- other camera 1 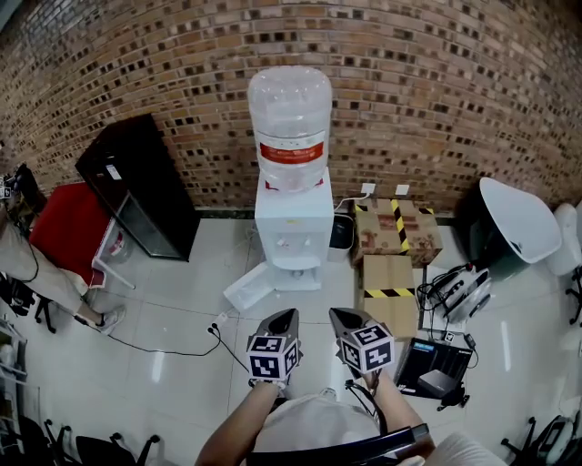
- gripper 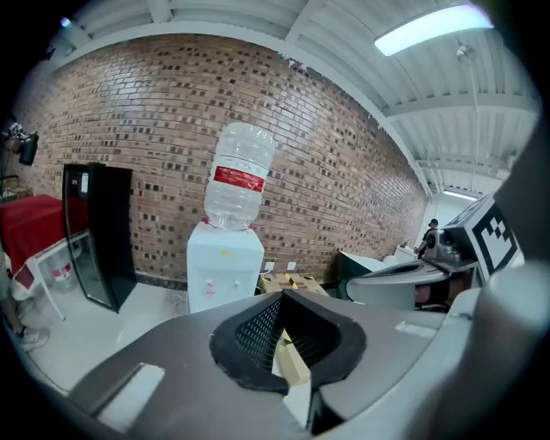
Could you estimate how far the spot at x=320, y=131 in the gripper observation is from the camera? The spot at x=320, y=131 in the gripper observation appears at a camera distance of 39.3 inches.
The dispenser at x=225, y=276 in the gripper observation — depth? The depth of the dispenser at x=225, y=276 in the gripper observation is 18.5 inches.
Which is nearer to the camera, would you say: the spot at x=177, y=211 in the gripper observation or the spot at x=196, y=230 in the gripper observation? Looking at the spot at x=177, y=211 in the gripper observation and the spot at x=196, y=230 in the gripper observation, the camera sits closer to the spot at x=196, y=230 in the gripper observation.
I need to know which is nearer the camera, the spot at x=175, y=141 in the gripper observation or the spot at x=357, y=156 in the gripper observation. Comparing the spot at x=175, y=141 in the gripper observation and the spot at x=357, y=156 in the gripper observation, the smaller distance from the camera belongs to the spot at x=175, y=141 in the gripper observation.
